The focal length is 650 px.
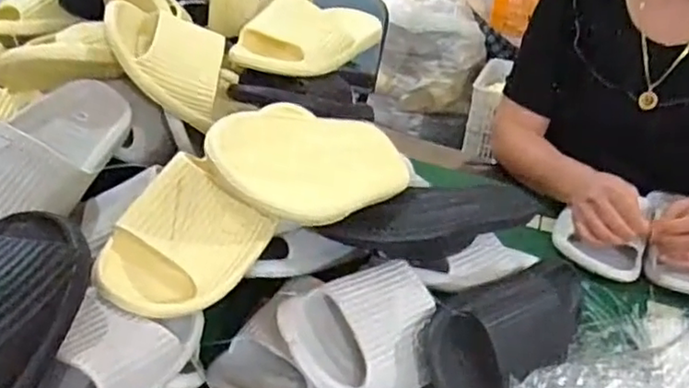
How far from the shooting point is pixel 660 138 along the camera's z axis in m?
1.021

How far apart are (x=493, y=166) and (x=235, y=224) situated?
2.283ft

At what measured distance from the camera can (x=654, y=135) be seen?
102.3 centimetres

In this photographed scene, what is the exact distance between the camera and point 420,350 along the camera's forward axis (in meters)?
0.560

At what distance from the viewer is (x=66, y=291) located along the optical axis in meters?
0.457

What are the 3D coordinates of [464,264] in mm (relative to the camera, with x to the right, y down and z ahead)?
(122, 71, 655)

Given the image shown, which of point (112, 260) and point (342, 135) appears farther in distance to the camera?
point (342, 135)

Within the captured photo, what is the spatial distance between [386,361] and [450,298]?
88mm

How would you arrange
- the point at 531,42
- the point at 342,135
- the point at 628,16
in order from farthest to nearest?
the point at 531,42 > the point at 628,16 > the point at 342,135

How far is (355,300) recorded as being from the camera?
0.565m

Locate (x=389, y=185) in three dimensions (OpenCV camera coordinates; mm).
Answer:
(44, -8, 636)

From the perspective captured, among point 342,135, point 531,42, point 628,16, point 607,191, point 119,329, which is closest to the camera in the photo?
point 119,329

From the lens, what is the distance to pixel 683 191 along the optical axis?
1015 millimetres

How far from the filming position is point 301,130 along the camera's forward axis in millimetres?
591

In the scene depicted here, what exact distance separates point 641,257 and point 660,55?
0.342 metres

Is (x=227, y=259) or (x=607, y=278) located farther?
(x=607, y=278)

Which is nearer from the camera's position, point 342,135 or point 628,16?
point 342,135

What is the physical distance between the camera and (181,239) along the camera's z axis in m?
0.534

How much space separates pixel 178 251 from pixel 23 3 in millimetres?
484

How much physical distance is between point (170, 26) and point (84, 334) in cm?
37.7

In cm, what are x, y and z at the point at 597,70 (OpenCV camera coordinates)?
(41.4, -20.2, 106.5)

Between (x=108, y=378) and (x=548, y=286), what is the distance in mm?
382

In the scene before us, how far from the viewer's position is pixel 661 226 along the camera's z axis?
2.798 ft
